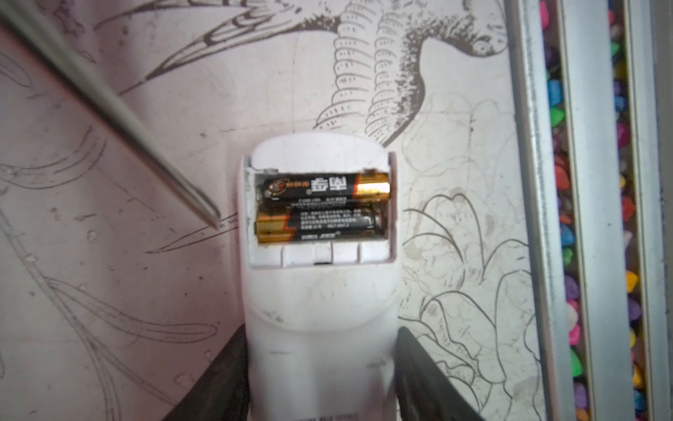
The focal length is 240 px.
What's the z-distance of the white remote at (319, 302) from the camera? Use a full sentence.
From the lens, the white remote at (319, 302) is about 8.0 centimetres away.

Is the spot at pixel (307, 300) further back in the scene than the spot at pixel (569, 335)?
No

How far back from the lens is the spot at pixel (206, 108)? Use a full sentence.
The estimated depth of the spot at pixel (206, 108) from the camera is 9.0 centimetres.

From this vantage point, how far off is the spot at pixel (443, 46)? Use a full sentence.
The distance between the lens and the spot at pixel (443, 46) is 9.5 centimetres.

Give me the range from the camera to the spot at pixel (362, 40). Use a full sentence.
The camera sees the spot at pixel (362, 40) at a depth of 9.2 centimetres.

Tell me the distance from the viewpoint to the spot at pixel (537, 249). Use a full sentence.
Relative to the camera, the spot at pixel (537, 249) sits at a depth of 10.4 centimetres.

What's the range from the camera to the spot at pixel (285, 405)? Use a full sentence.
Looking through the camera, the spot at pixel (285, 405) is about 8.4 centimetres away.

